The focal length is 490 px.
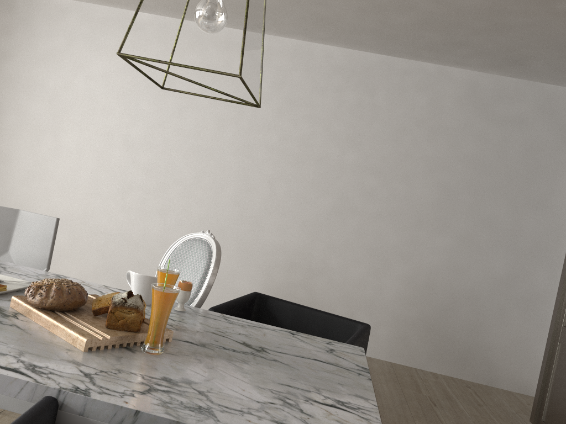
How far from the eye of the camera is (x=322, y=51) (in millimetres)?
3964

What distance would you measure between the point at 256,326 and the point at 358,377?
446 mm

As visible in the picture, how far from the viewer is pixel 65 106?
165 inches

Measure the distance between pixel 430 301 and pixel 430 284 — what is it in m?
0.13

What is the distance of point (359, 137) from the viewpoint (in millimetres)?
3917

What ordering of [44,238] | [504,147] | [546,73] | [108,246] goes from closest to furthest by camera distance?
[44,238]
[546,73]
[504,147]
[108,246]

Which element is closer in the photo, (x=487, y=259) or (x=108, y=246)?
(x=487, y=259)

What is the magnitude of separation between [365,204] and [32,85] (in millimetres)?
3010

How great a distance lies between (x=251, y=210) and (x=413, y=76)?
167cm

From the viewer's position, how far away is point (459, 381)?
147 inches

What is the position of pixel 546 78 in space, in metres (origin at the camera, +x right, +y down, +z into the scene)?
(1.98, -1.00, 3.68)

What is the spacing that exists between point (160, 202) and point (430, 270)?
2255 mm

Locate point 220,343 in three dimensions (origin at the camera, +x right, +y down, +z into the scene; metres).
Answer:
(-0.18, 0.37, 1.39)

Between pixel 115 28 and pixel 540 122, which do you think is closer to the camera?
pixel 540 122

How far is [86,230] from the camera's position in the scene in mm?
4138

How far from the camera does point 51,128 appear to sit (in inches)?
165

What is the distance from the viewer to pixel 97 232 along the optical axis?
13.6ft

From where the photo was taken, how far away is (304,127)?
396cm

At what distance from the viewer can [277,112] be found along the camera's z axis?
3.99m

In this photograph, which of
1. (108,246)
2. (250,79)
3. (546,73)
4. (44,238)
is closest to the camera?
(250,79)

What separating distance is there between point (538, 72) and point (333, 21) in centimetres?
156

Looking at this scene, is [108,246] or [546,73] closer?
[546,73]

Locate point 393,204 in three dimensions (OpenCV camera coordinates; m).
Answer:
(0.87, -0.06, 3.88)
